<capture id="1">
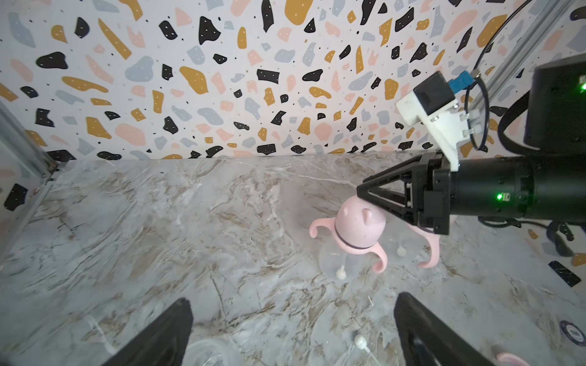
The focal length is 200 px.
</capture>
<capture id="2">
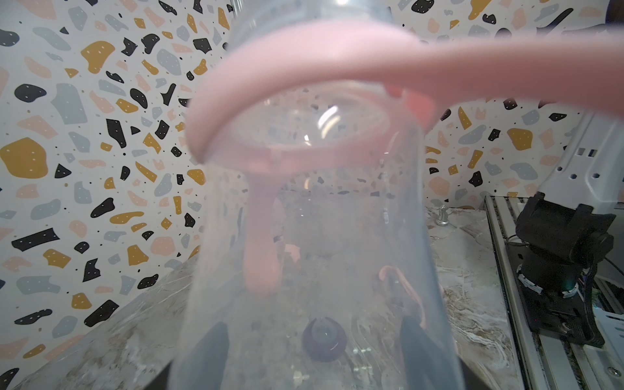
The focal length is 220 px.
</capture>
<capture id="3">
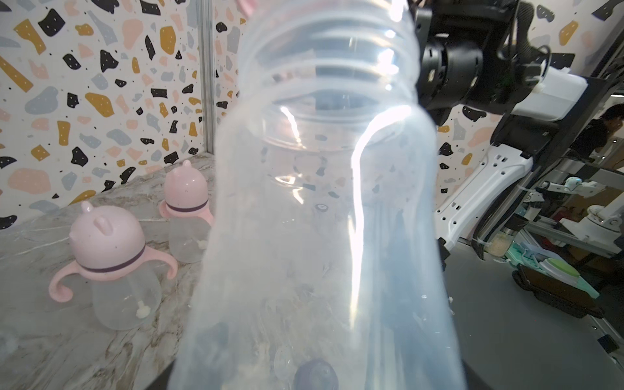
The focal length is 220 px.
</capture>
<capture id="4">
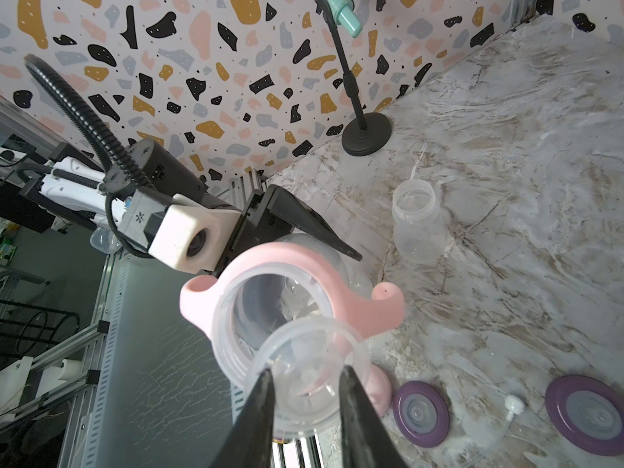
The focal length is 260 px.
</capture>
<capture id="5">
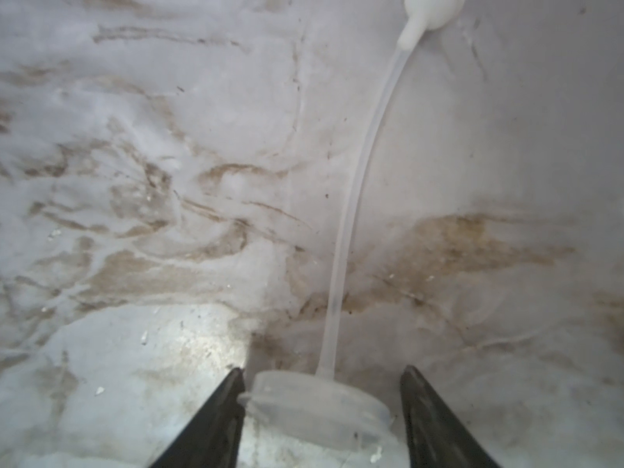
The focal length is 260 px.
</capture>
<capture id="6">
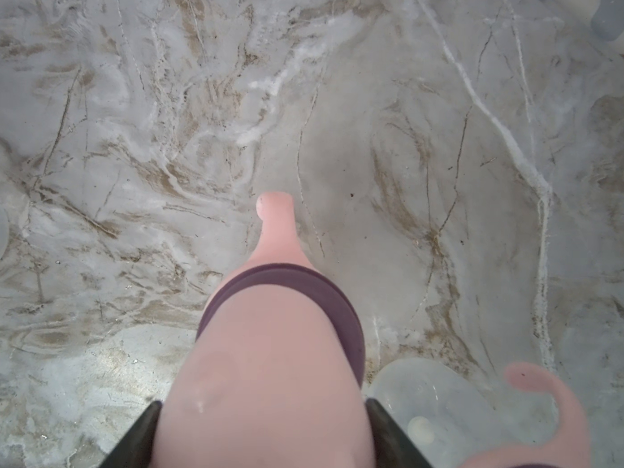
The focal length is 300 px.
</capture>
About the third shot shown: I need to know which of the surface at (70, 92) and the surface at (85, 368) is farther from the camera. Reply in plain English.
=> The farther one is the surface at (70, 92).
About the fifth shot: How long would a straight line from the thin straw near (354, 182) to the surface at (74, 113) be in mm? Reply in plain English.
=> I'd say 107 millimeters.
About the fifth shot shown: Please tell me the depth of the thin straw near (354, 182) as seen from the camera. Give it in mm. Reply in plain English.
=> 94 millimeters, roughly.
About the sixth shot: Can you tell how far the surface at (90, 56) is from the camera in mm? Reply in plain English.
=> Roughly 237 millimeters from the viewpoint.
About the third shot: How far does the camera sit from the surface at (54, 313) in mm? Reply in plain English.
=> About 322 millimeters.
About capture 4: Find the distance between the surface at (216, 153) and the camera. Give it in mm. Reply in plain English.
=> It's 678 millimeters away.
